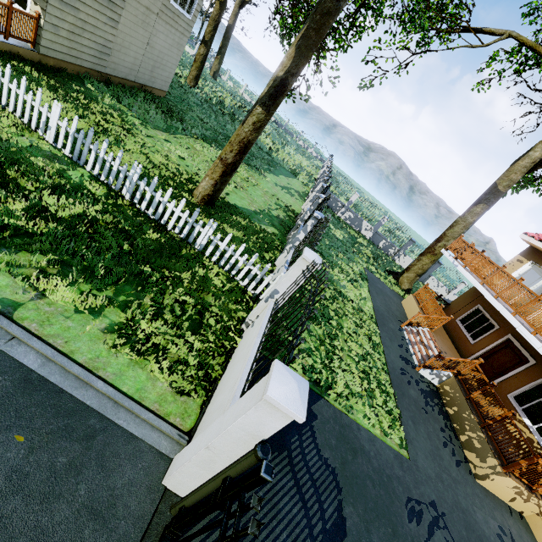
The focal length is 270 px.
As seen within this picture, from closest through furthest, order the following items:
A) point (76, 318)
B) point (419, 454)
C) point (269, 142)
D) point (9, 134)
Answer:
point (76, 318) → point (9, 134) → point (419, 454) → point (269, 142)

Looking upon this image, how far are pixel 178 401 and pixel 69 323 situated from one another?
2118 millimetres

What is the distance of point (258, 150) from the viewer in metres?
22.5

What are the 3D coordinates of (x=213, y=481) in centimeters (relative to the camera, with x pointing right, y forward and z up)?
(-61, 290, -225)

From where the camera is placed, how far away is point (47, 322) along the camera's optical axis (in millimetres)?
4113

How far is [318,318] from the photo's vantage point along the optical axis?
8977 mm

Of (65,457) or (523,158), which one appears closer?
(65,457)

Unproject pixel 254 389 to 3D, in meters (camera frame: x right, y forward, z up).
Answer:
(-0.17, 2.80, -1.23)

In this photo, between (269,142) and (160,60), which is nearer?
(160,60)

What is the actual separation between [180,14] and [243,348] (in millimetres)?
16745

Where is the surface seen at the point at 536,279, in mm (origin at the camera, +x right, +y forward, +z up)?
(14251, 14547, -432)

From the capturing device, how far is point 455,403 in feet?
32.4

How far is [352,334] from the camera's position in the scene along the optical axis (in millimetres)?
9656

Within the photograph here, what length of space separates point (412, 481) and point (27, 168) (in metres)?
11.1

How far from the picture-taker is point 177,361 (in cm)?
494

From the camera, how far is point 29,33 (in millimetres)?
8969

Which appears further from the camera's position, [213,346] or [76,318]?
[213,346]

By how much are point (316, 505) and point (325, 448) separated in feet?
3.47

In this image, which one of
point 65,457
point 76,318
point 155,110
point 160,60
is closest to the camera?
point 65,457

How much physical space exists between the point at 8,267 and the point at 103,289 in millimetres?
1370

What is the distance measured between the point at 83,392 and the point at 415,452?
25.8ft

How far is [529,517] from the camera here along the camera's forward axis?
7984 millimetres

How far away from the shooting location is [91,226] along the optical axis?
19.5 feet
